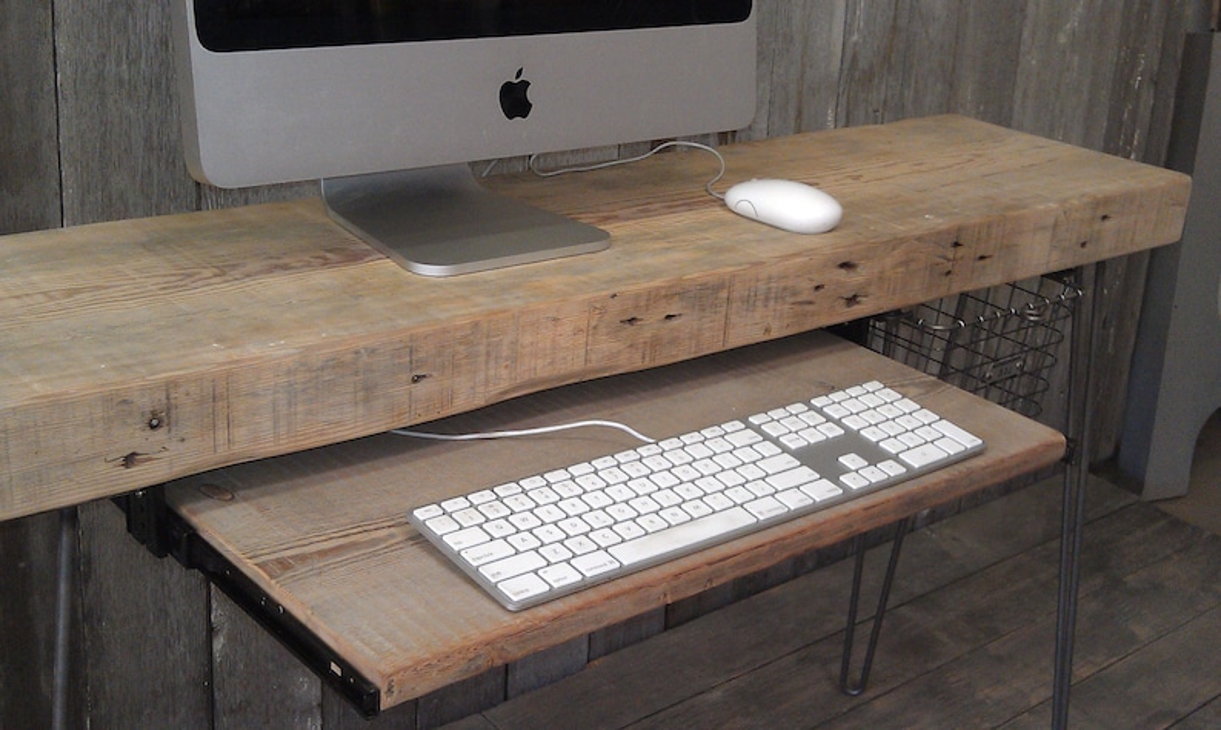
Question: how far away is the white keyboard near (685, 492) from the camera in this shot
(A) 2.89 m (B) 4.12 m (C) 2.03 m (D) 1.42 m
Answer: (D)

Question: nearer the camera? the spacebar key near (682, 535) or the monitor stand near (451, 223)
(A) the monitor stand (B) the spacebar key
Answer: (B)

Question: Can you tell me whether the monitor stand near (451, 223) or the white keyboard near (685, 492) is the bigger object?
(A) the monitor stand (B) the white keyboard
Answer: (B)

